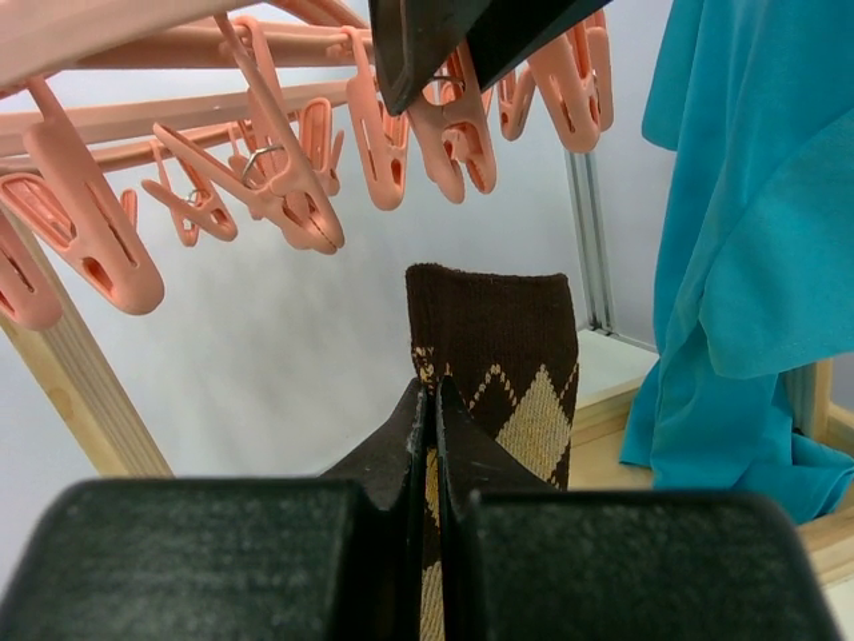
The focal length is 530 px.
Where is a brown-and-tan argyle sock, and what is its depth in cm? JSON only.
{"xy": [499, 333], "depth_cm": 16.6}
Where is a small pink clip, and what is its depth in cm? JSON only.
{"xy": [380, 134], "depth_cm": 22.8}
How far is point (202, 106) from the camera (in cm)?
27.6
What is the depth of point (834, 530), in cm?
35.4
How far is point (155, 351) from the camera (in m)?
0.547
